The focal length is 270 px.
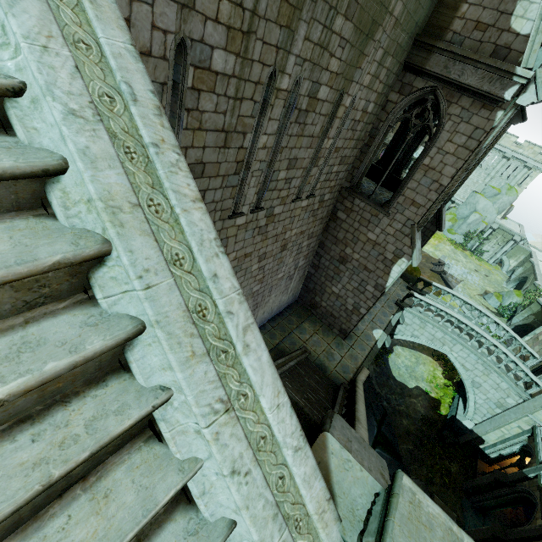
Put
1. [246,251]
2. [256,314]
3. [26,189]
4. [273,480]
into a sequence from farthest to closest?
[256,314] → [246,251] → [273,480] → [26,189]

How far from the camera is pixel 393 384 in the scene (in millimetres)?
22406

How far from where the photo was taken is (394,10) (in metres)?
7.32

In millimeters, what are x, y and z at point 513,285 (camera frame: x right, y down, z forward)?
(36484, 2229, 40750)

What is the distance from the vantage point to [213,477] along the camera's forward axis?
4.52 feet

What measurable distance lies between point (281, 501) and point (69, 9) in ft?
9.02

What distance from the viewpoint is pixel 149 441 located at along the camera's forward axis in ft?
4.42

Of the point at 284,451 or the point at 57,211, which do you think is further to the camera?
the point at 284,451

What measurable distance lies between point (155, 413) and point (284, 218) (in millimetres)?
9256

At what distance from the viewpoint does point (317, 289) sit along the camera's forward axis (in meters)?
15.6

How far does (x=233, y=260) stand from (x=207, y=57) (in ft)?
18.1

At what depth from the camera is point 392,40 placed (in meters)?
8.16

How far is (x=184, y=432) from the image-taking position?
4.43 feet

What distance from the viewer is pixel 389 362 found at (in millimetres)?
23969

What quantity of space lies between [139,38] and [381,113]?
9876 mm

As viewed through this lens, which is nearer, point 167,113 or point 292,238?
point 167,113

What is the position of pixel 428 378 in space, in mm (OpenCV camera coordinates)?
(13704, 9345, 23641)

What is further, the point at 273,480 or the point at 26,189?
the point at 273,480

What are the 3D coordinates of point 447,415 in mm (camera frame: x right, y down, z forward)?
(13785, 11272, 21156)

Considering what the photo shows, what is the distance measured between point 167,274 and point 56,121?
785 millimetres

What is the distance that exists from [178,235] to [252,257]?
8.42m

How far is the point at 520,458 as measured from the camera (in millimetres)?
16609

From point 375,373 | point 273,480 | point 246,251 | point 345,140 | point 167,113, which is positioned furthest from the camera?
point 375,373
